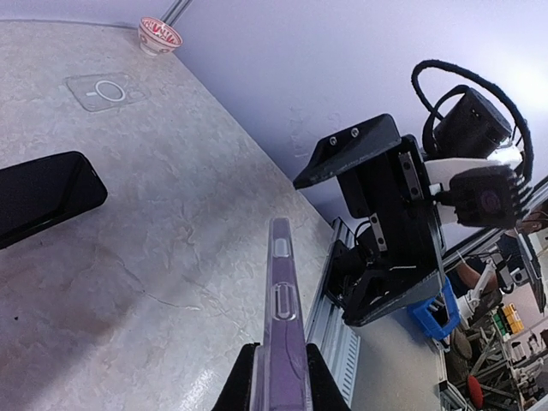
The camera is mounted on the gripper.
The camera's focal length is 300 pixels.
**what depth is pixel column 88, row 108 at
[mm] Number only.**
357

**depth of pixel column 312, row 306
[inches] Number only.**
18.6

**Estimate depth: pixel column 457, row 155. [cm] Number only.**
23.5

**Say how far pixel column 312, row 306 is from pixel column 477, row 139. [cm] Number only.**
35.9

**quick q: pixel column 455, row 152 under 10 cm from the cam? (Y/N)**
N

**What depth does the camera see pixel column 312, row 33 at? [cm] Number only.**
64.3

